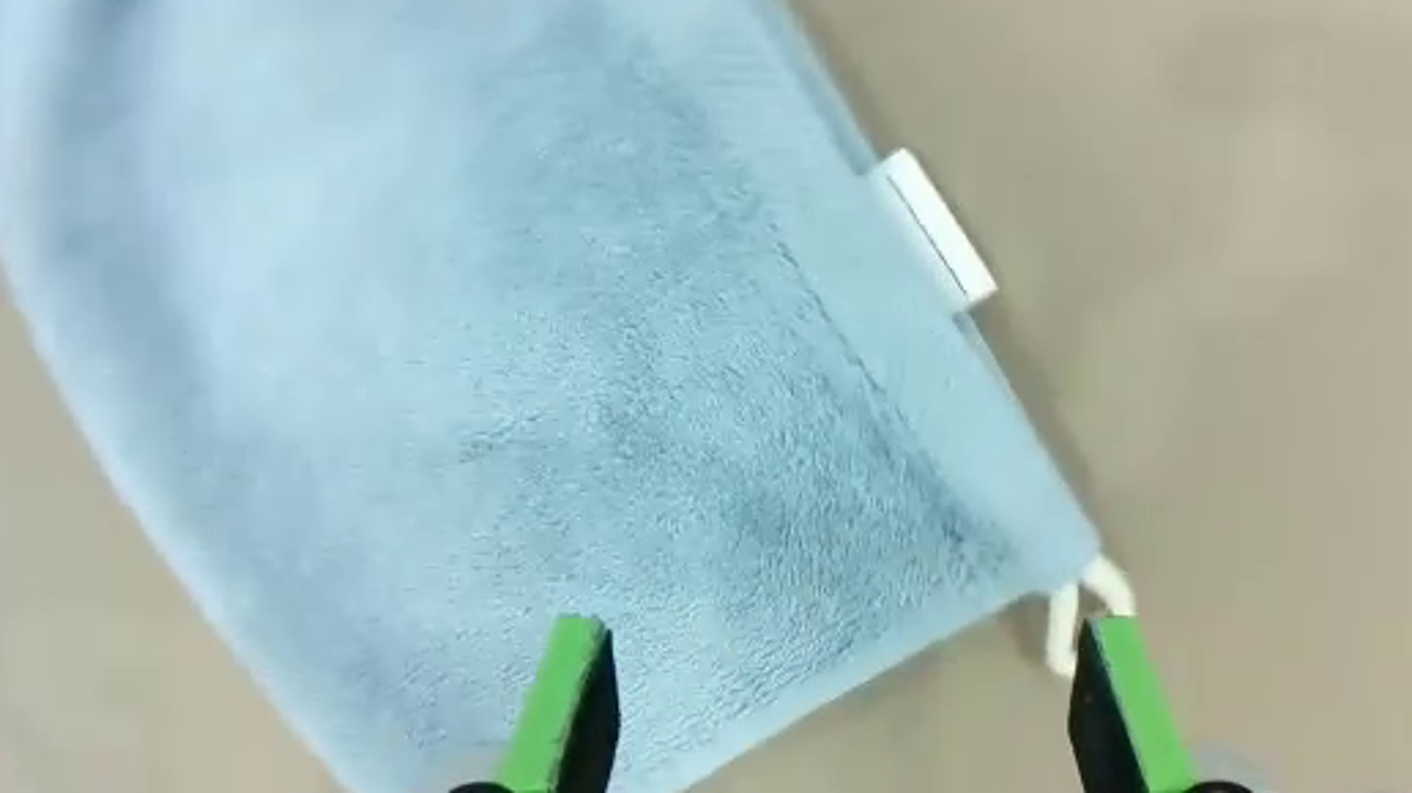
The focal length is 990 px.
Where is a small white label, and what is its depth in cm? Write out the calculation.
Pixel: (918, 206)
Opposite edges: (886, 157), (979, 303)
Size in pixels = √((979 − 886)² + (303 − 157)²) = 173 px
True size ≈ 3.2 cm
Depth = focal length × true size ÷ size in pixels = 990 × 3.2 ÷ 173 = 18.3 cm
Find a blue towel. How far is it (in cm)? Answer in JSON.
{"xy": [469, 288], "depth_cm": 17.9}
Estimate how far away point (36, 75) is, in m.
0.167
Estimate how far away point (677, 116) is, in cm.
17.3
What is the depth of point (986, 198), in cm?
17.8
